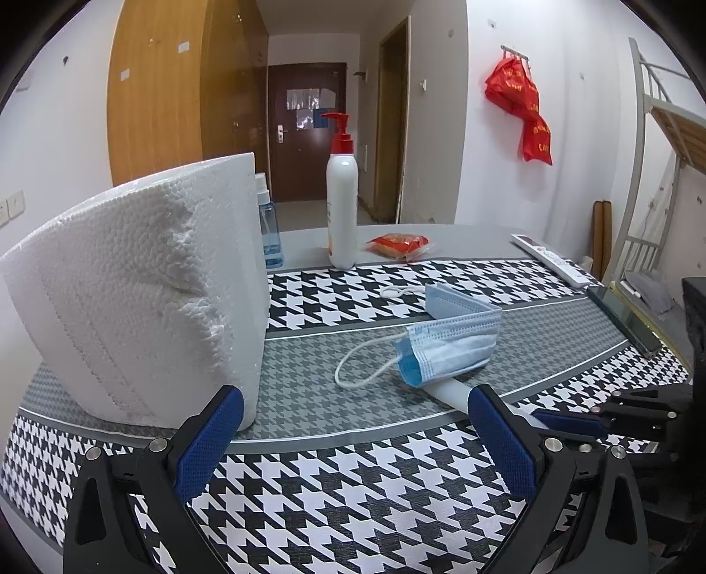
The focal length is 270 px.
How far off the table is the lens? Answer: The lens's height over the table is 6.6 in.
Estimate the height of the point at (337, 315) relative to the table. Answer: Measured up from the table, the point at (337, 315) is at 0.0 in.
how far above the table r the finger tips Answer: The tool tip's height over the table is 2.5 in.
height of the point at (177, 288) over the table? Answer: Relative to the table, the height of the point at (177, 288) is 4.6 in.
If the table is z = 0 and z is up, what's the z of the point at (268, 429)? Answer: Measured up from the table, the point at (268, 429) is at 0.0 in.
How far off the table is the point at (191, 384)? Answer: Relative to the table, the height of the point at (191, 384) is 2.3 in.
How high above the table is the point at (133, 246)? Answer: Relative to the table, the height of the point at (133, 246) is 5.5 in.
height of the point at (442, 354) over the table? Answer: The point at (442, 354) is 1.2 in above the table.
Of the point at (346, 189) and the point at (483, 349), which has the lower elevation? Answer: Of the point at (346, 189) and the point at (483, 349), the point at (483, 349) is lower.
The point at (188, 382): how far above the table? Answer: Relative to the table, the height of the point at (188, 382) is 2.3 in.
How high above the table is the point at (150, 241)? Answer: The point at (150, 241) is 5.5 in above the table.
